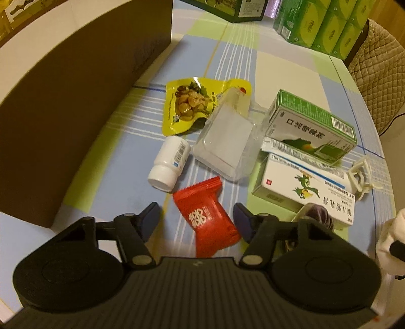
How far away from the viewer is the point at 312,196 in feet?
0.522

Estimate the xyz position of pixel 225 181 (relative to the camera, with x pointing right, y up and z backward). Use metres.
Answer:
(0.027, -0.022, -0.188)

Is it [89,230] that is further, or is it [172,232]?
[172,232]

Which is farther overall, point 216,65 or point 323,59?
point 323,59

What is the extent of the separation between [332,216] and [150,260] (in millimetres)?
180

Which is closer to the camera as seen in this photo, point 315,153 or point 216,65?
point 315,153

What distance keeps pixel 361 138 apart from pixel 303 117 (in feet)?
0.665

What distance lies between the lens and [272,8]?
1.306 feet

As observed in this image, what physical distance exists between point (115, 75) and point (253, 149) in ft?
0.578

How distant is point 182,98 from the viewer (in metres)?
0.213

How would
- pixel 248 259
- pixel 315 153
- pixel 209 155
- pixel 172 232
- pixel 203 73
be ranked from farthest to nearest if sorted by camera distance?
1. pixel 203 73
2. pixel 315 153
3. pixel 209 155
4. pixel 172 232
5. pixel 248 259

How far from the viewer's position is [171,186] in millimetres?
161

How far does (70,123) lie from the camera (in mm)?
138

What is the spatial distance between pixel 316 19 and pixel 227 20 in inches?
8.83

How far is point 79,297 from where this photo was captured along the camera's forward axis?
36mm

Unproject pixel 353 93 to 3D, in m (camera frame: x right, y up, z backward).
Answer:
(0.366, 0.158, -0.313)

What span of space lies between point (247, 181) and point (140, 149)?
0.381 ft

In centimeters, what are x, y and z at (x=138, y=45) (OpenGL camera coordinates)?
(-7.6, 14.3, -19.6)

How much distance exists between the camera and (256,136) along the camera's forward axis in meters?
0.215

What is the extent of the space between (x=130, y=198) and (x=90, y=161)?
63mm

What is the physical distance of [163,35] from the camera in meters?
0.248

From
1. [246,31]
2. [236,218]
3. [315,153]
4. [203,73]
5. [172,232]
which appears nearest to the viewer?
[236,218]

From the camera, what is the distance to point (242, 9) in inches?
13.21
